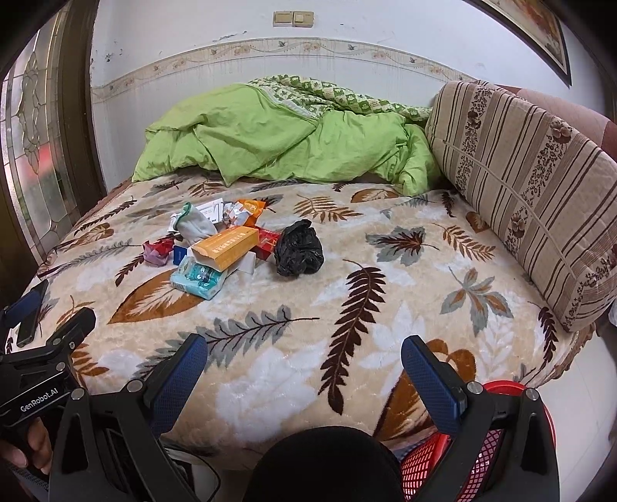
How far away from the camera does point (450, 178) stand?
636 mm

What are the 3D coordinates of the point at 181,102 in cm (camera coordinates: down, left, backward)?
(-63.8, 48.1, -66.7)

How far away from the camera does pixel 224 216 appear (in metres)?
0.405

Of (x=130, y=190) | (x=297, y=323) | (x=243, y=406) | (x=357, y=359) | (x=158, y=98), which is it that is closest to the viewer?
(x=243, y=406)

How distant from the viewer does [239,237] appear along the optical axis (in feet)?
1.112

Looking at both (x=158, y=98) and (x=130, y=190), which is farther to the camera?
(x=158, y=98)

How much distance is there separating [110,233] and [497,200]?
96.8cm

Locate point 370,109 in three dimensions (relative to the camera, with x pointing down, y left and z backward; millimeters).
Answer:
(-580, -246, -711)

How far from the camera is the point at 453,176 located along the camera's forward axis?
60.2 centimetres

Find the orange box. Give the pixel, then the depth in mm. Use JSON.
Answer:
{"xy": [226, 249], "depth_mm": 310}

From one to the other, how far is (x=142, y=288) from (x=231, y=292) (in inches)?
5.96

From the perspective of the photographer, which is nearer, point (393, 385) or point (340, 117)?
point (393, 385)

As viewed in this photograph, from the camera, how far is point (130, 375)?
0.654 feet

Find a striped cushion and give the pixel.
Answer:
(532, 193)

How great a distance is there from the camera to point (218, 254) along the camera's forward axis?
298 mm

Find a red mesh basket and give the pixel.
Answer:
(487, 449)

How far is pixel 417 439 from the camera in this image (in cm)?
18.1

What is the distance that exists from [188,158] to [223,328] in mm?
594

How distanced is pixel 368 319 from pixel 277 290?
0.130m

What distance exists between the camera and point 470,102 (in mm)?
414
